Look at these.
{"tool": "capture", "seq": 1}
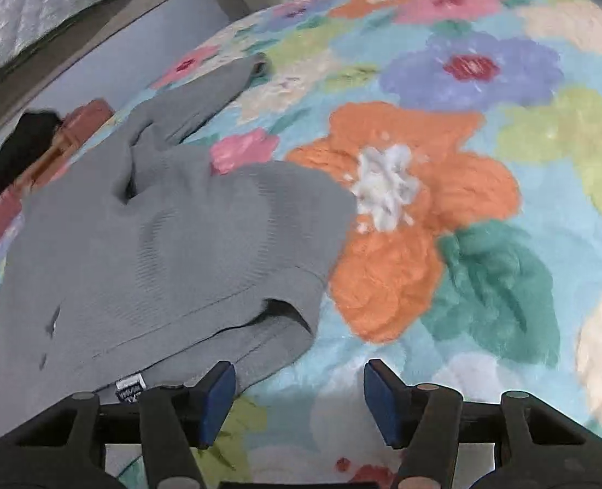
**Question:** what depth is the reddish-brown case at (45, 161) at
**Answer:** 76cm

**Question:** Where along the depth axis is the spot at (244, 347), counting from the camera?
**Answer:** 18cm

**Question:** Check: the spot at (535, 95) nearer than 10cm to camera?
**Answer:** no

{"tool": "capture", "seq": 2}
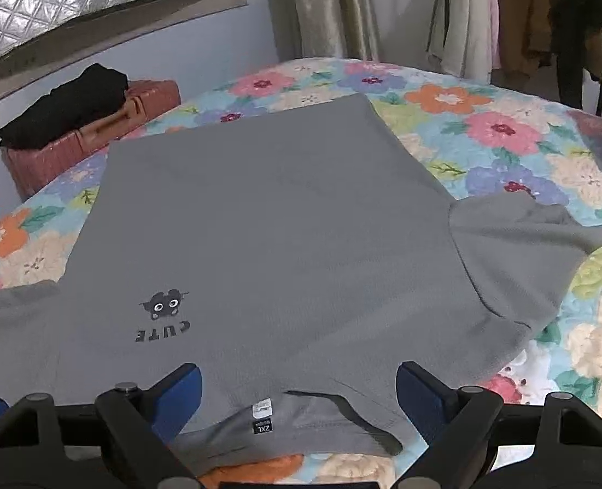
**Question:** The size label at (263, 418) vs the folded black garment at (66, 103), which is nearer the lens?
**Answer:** the size label

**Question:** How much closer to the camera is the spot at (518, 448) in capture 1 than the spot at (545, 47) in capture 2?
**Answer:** 88cm

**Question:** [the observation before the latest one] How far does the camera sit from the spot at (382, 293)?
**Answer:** 19cm

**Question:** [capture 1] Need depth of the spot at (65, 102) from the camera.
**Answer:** 102cm

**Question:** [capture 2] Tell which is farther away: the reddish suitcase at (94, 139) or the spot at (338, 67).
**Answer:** the spot at (338, 67)

